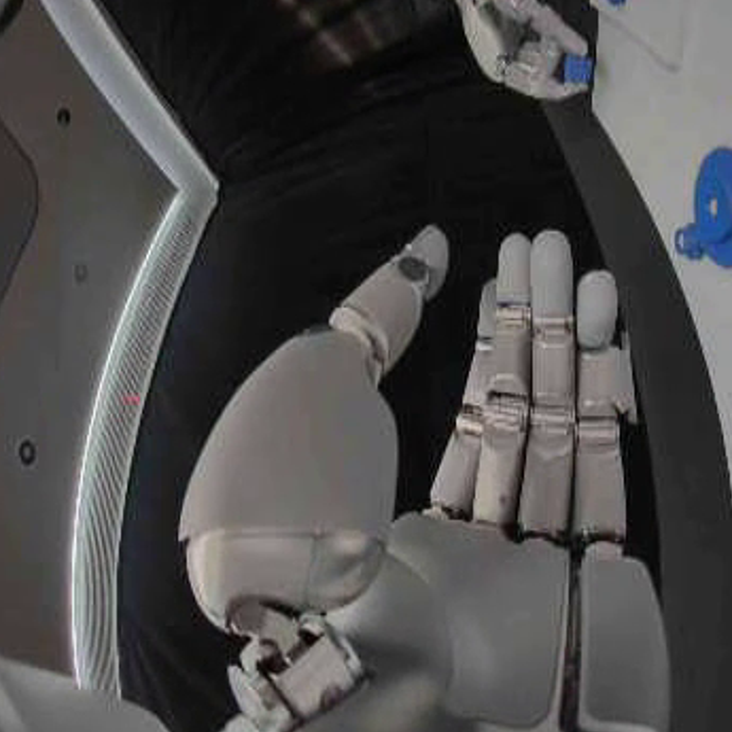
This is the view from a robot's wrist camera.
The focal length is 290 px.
(1) i need the depth for the point at column 234, row 124
Round it.
Solution: 141 centimeters.
(2) i need the depth for the point at column 285, row 126
Round it.
Solution: 140 centimeters.
(3) i need the depth for the point at column 667, row 234
Round it.
Solution: 15 centimeters.
(4) i need the depth for the point at column 315, row 194
Round it.
Solution: 113 centimeters.
